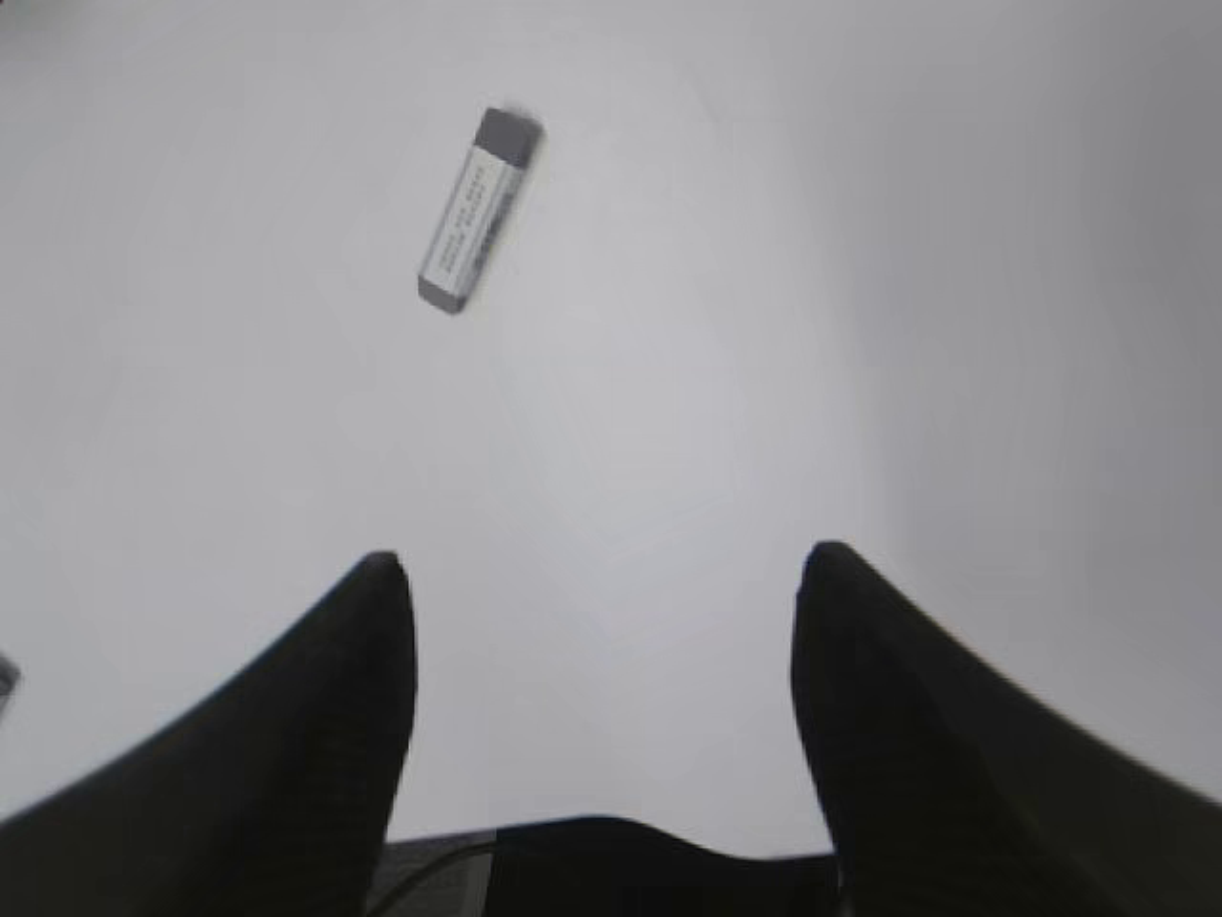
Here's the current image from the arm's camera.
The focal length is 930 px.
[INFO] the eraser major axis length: 6.1 centimetres
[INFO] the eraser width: 1.7 centimetres
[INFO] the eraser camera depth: 27.0 centimetres
